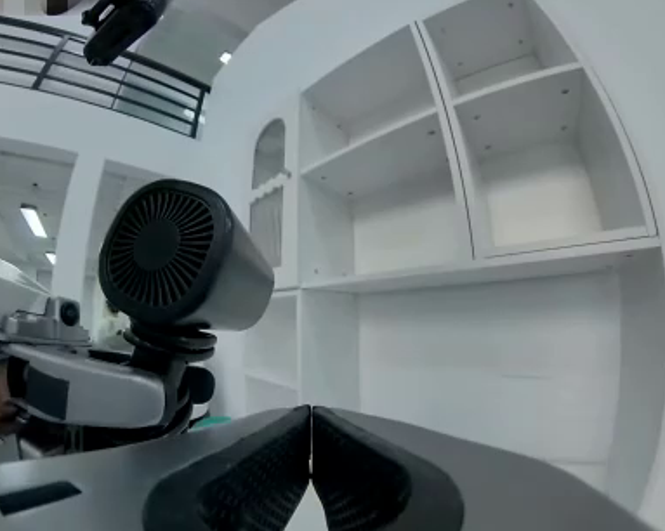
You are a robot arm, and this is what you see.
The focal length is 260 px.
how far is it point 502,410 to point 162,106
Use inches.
My estimate is 129.9 in.
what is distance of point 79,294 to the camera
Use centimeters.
Its depth is about 129.6 cm.
